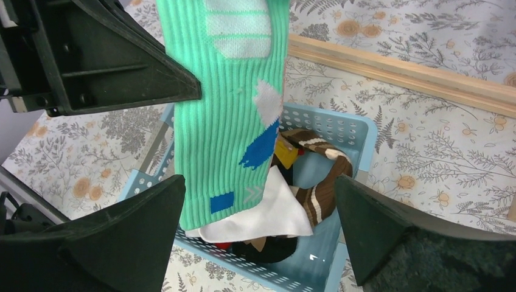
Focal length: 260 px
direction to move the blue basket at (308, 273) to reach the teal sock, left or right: left
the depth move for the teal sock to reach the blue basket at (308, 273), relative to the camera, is farther
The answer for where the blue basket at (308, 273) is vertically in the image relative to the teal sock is down.
